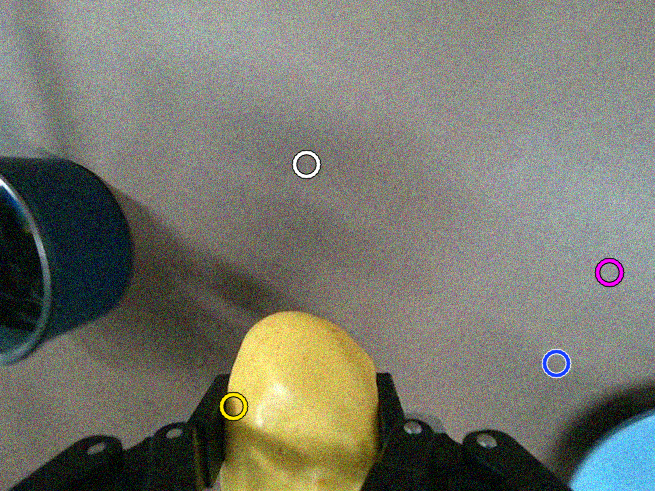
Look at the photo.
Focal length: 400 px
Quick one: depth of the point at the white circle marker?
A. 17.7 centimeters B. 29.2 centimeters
B.
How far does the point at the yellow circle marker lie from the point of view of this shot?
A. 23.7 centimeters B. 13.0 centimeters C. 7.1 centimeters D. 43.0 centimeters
B.
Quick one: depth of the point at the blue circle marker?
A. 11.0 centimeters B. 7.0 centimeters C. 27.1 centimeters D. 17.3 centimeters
C.
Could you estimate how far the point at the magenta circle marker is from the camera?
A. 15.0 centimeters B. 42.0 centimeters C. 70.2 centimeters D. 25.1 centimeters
D.
